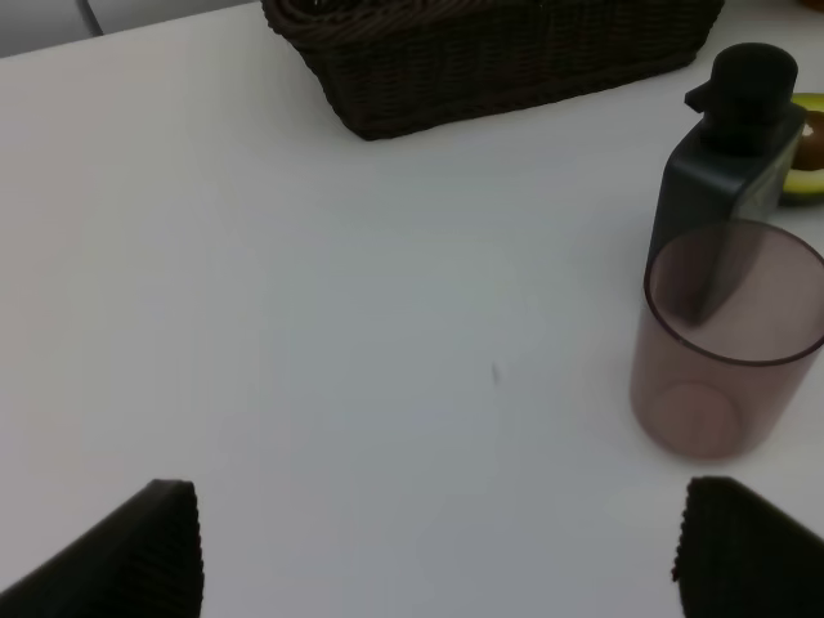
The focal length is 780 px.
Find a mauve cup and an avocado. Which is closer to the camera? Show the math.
Mauve cup: at (730, 334), depth: about 36.3 cm
Avocado: at (805, 179), depth: about 41.9 cm
Comparison: 36.3 < 41.9
Answer: mauve cup
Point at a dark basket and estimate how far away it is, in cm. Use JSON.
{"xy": [402, 67], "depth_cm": 46.3}
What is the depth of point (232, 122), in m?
0.52
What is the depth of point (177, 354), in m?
0.42
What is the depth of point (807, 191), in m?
0.42
